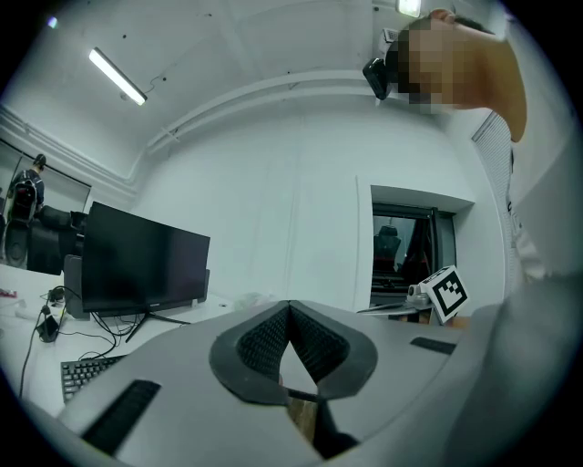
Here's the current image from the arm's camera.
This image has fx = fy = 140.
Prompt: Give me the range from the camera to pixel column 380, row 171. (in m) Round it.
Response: Maybe 0.98 m.

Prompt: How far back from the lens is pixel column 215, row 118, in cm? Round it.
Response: Pixel column 215, row 118 sits about 139 cm away.

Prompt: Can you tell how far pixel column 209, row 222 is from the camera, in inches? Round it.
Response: About 51 in.

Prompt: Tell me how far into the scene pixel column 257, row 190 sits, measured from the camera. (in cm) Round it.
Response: Around 122 cm.

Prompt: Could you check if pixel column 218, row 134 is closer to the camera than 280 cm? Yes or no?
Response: Yes

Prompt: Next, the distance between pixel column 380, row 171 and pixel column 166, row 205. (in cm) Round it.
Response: Just about 270 cm.

